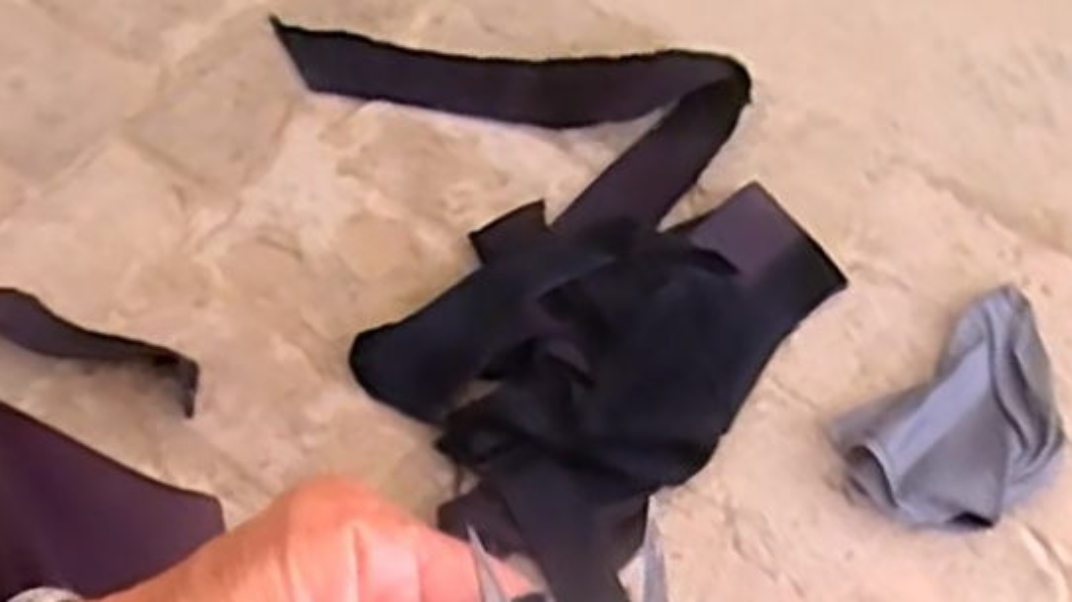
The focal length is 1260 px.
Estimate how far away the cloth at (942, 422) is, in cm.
79.3
